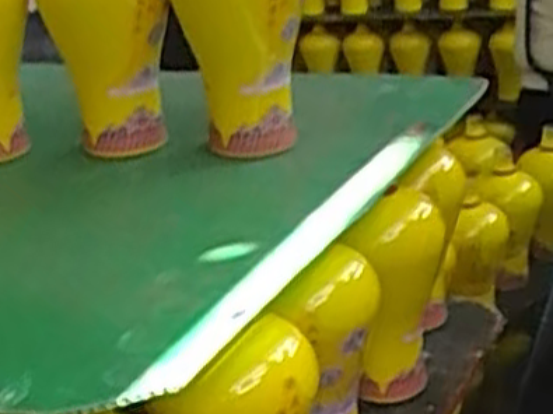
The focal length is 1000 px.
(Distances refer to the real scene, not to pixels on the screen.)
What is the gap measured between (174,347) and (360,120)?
379mm

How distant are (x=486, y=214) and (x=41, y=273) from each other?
79.4 cm

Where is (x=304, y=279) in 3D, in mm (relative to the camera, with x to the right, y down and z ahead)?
(19, 49, 691)

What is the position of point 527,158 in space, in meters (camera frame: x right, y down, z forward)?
(0.342, -0.066, 1.382)

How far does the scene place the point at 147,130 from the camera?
0.756 meters

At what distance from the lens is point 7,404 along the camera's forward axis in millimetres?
448

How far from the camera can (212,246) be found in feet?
1.969

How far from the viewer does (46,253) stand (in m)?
0.610

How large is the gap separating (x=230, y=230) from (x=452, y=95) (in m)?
0.267

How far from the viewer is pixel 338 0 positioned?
1823mm

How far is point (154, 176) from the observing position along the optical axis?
2.379 ft

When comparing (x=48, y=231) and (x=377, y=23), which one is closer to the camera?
(x=48, y=231)

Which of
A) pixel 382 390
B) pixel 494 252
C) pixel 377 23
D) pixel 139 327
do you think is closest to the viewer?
pixel 139 327

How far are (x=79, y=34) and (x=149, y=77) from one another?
0.060 m

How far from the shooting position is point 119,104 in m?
0.744

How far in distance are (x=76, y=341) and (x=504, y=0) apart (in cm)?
105.7

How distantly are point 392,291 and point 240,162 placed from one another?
0.168 meters

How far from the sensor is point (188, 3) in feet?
2.302

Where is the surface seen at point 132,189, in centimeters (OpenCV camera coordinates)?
(-10.2, -1.2, 71.1)

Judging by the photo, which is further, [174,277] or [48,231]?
[48,231]

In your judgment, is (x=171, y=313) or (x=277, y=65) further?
(x=277, y=65)

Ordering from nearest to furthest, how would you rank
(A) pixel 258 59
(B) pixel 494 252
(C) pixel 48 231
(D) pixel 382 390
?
(C) pixel 48 231 → (A) pixel 258 59 → (D) pixel 382 390 → (B) pixel 494 252

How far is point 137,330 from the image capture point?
1.691 feet
